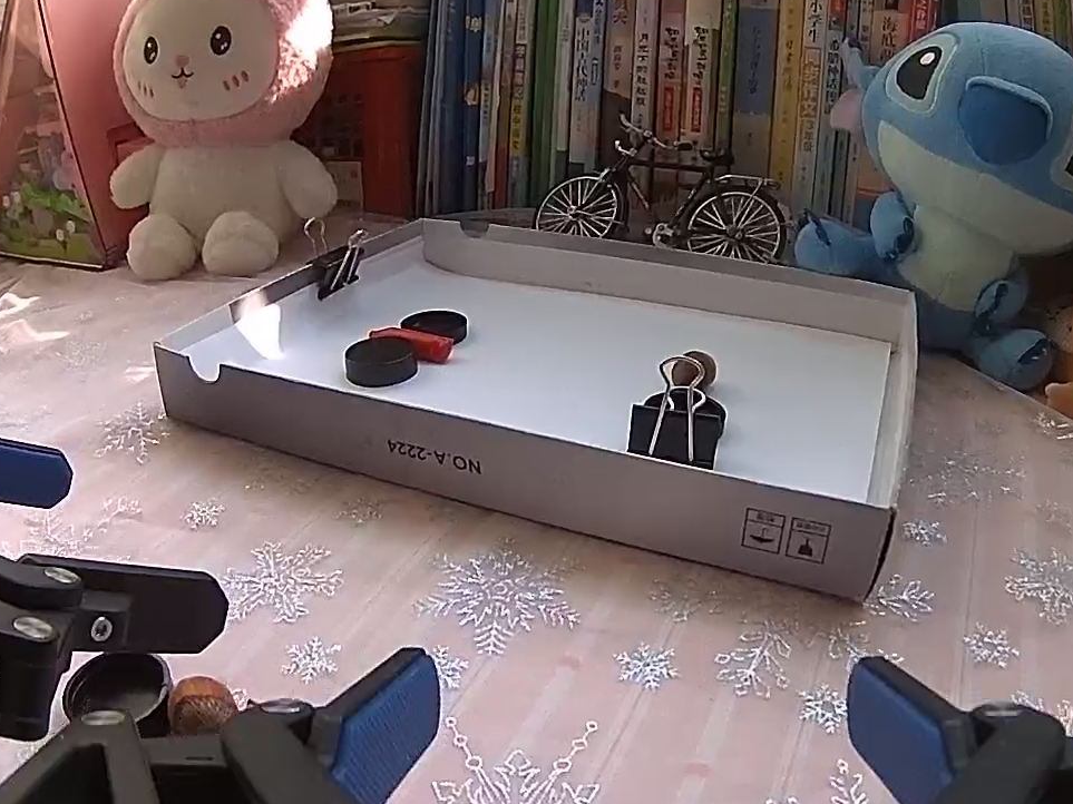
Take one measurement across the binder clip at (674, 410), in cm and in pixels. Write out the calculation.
Real size ≈ 3.2 cm
Edge pixels: (642, 403), (726, 422)
Apparent size = √((726 − 642)² + (422 − 403)²) = 86 px
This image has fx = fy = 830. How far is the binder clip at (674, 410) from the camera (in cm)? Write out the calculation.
Distance = focal length × real size ÷ apparent size = 830 × 3.2 ÷ 86 = 30.9 cm
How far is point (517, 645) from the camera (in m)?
0.23
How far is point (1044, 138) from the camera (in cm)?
35.8
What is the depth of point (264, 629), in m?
0.23
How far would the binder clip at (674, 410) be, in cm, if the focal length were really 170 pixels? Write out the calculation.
Distance = focal length × real size ÷ apparent size = 170 × 3.2 ÷ 86 = 6.3 cm
